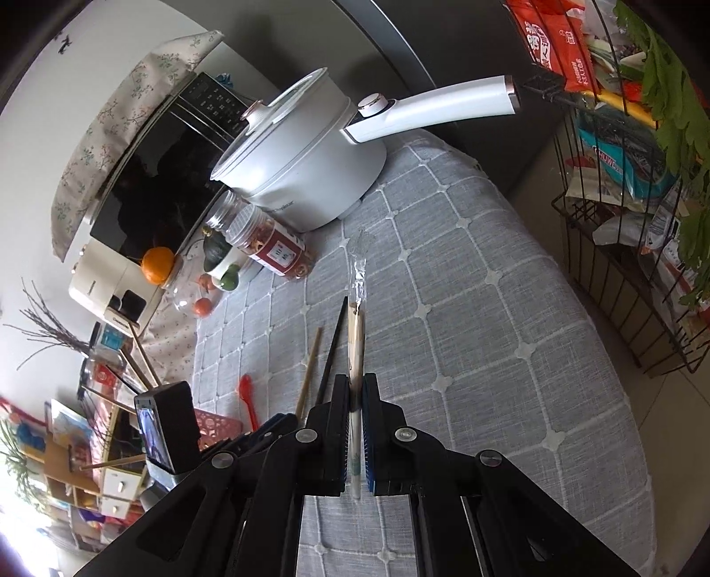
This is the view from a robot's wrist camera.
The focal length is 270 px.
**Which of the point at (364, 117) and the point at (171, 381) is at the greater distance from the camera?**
point at (171, 381)

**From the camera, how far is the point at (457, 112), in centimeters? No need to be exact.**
20

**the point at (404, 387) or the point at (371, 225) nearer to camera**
point at (404, 387)

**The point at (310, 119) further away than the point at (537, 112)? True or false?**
False

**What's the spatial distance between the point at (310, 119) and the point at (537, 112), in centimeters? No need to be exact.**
65

